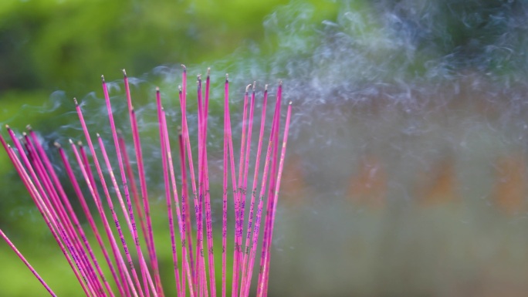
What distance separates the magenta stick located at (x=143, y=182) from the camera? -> 71.4cm
